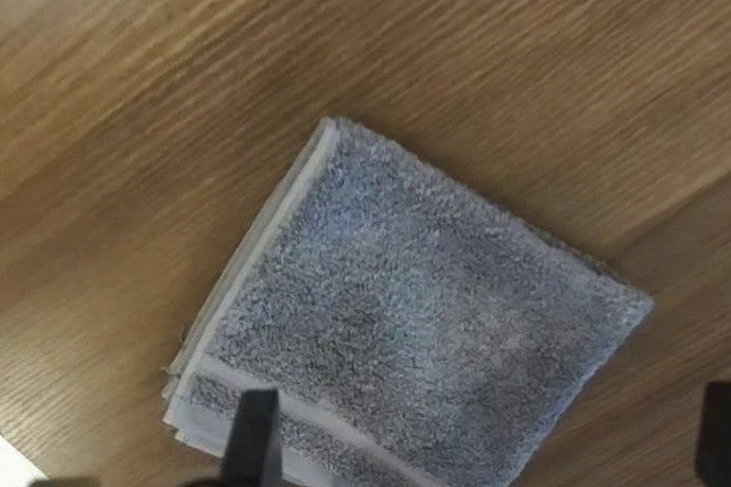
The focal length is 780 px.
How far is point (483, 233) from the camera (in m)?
0.321
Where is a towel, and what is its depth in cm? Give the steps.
Pixel: (427, 324)
Endpoints: (231, 258), (540, 440)
Span in pixels = √((540 − 231)² + (440 − 258)²) = 359 px
True span ≈ 16.4 cm
Depth = focal length × true span / span in pixels = 780 × 16.4 / 359 = 35.6 cm
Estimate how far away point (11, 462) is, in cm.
121.3
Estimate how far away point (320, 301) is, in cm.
34.2
